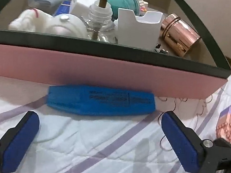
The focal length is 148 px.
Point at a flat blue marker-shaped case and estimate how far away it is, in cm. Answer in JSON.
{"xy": [101, 100], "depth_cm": 12.2}
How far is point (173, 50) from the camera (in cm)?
19.9
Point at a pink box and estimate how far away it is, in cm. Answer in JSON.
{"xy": [92, 65], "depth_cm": 11.0}
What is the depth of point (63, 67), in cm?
11.2
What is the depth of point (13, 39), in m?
0.09
